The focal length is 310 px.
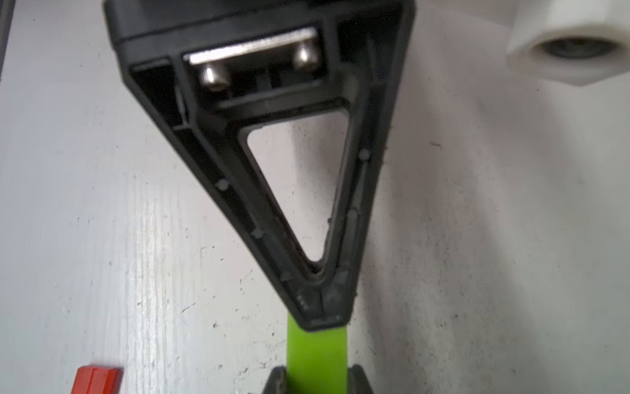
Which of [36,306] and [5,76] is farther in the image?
[5,76]

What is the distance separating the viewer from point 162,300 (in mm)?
169

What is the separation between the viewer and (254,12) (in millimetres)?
61

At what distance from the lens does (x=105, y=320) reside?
164 millimetres

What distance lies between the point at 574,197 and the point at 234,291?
0.235 meters

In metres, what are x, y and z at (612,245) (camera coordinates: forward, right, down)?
(0.203, 0.200, 0.031)

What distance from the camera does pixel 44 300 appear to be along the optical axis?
6.49 inches

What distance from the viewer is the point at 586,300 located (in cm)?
18.9

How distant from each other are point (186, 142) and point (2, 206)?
18.9 cm

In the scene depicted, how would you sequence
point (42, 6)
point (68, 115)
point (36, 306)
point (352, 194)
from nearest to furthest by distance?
point (352, 194), point (36, 306), point (68, 115), point (42, 6)

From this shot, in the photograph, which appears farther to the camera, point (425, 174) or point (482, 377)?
point (425, 174)

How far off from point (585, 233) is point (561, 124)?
0.079m

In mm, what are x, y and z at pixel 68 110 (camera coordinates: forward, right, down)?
(203, -161, -52)

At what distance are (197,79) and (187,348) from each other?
144mm

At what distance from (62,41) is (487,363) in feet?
1.114

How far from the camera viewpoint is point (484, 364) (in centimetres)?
17.2

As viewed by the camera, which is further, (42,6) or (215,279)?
(42,6)

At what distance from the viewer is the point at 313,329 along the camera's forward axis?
0.087 meters

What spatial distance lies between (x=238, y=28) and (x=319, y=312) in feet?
0.225

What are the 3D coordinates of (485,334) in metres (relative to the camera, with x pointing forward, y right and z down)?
(0.177, 0.100, 0.075)

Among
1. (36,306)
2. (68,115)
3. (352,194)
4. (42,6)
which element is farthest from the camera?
(42,6)

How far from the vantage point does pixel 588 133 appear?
23.2 centimetres

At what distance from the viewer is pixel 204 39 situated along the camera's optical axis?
0.062 m
